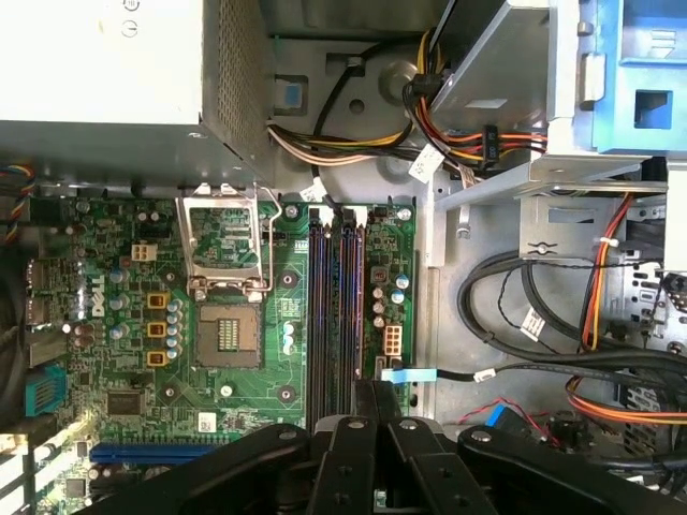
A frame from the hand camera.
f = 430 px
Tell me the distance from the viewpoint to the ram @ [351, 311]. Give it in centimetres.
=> 26.7 centimetres
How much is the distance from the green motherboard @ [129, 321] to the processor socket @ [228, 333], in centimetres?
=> 6.4 centimetres
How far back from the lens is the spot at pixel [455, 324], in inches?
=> 11.4 inches
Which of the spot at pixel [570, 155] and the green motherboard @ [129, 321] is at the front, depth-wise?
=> The spot at pixel [570, 155]
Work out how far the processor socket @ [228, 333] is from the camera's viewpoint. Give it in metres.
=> 0.271 metres
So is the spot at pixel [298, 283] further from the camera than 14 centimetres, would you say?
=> Yep
